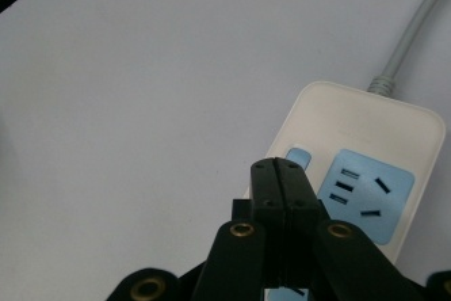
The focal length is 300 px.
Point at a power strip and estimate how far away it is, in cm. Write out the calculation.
Pixel: (362, 138)
Opposite edges: (278, 133), (423, 191)
Size in the image = √((423 − 278)² + (191 − 133)²) = 156 px
Actual size ≈ 6.9 cm
Distance from the camera = focal length × actual size / size in the image = 300 × 6.9 / 156 = 13.3 cm
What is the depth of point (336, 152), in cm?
13.8
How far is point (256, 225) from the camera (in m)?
0.075
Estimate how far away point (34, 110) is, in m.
0.261
